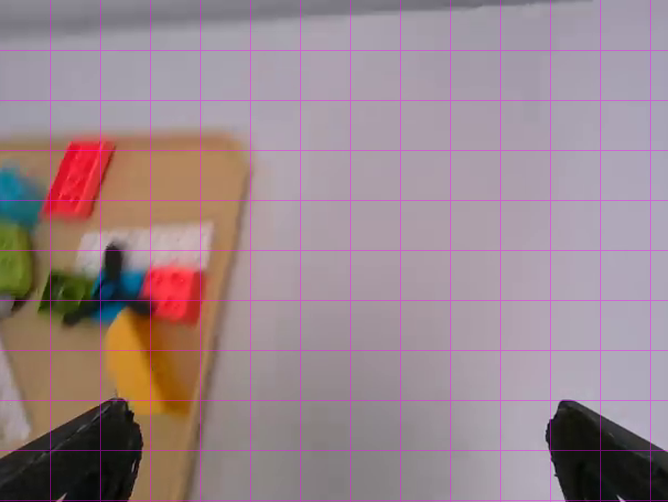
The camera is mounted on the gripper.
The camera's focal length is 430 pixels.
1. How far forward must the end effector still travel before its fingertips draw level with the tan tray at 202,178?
23.1 cm
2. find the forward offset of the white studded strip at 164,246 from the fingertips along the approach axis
18.6 cm
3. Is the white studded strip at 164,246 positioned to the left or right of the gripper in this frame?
Left
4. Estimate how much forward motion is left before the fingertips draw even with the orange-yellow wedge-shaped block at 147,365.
11.2 cm
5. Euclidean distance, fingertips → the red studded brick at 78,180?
29.8 cm
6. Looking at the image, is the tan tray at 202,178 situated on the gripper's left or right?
Left
